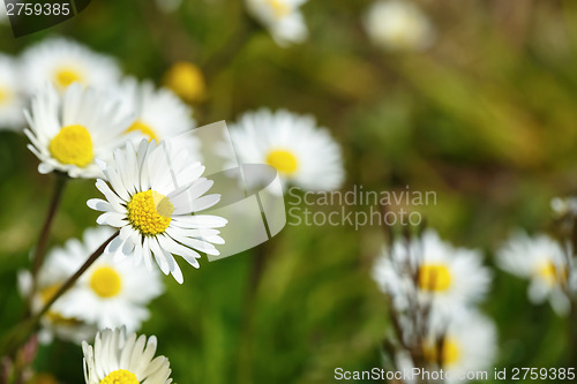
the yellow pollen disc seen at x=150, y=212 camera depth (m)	0.17
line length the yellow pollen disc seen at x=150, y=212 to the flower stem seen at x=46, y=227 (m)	0.03
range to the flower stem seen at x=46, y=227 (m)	0.18
